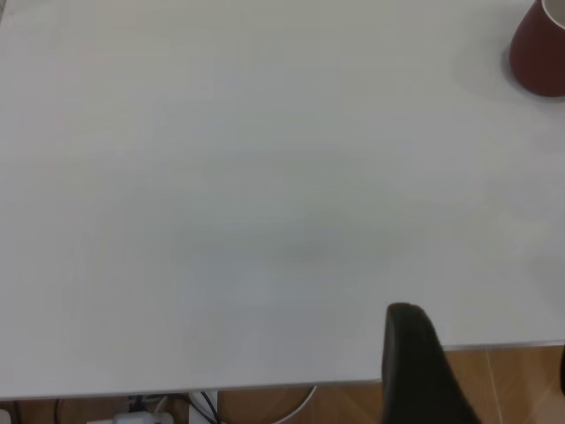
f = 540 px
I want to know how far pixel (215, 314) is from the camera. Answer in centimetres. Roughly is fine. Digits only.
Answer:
46
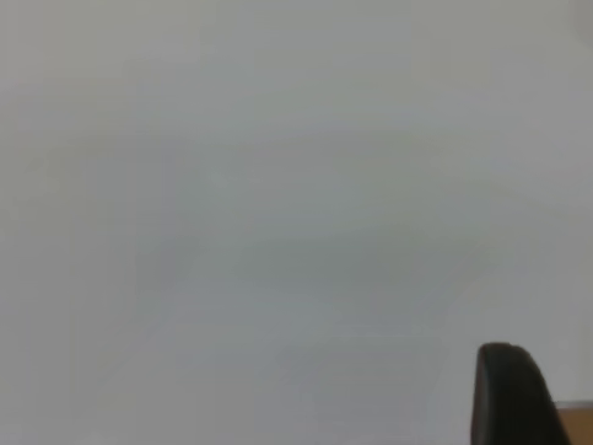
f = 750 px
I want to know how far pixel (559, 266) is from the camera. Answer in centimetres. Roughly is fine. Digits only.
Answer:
47
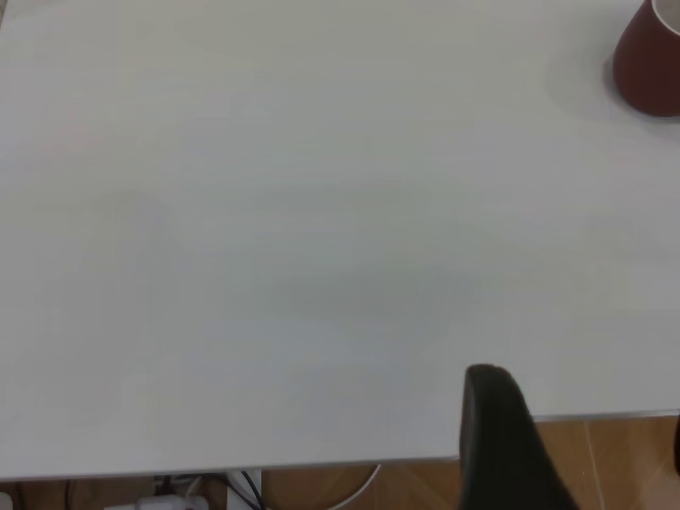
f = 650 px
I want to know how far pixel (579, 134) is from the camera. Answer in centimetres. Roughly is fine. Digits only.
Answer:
54
